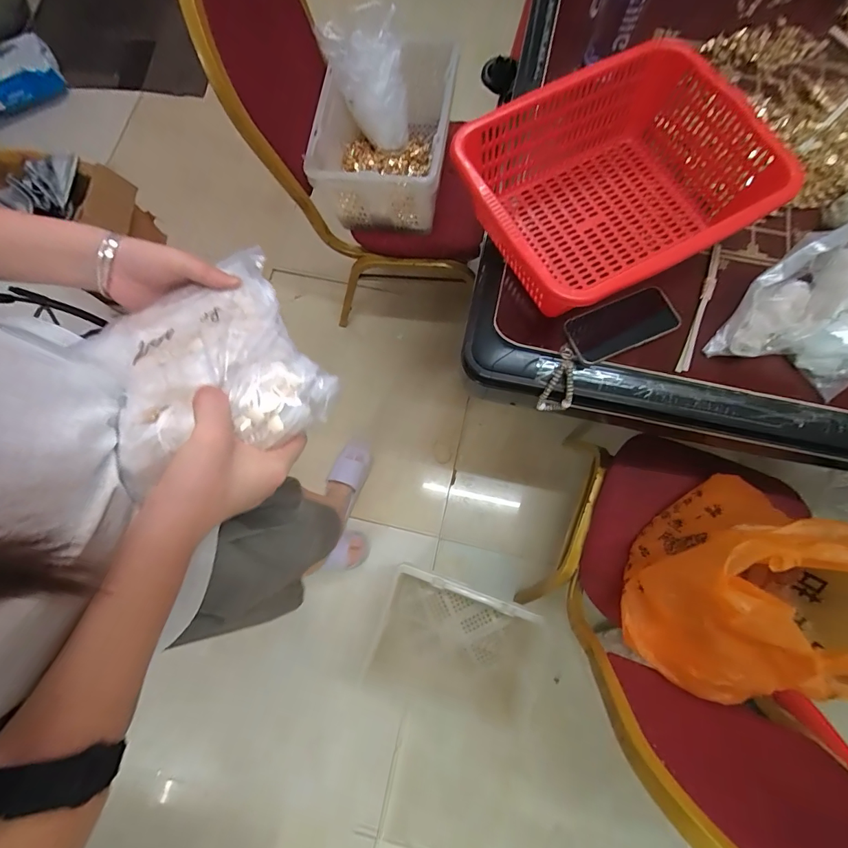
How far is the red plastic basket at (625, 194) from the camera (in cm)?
59.4
